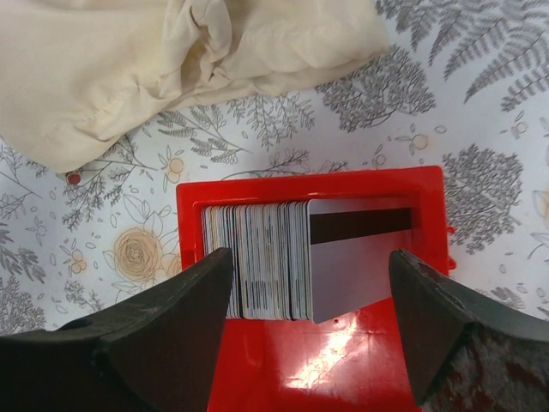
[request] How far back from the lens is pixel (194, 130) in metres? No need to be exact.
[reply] 0.26 metres
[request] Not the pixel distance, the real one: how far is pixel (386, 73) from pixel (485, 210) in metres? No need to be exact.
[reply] 0.10 metres
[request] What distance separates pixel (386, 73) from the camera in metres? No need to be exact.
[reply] 0.22 metres
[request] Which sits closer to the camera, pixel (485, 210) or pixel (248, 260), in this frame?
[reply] pixel (248, 260)
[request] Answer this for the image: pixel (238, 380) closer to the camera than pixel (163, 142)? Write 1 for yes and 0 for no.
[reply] 1
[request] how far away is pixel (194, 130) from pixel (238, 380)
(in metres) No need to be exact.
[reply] 0.16 metres
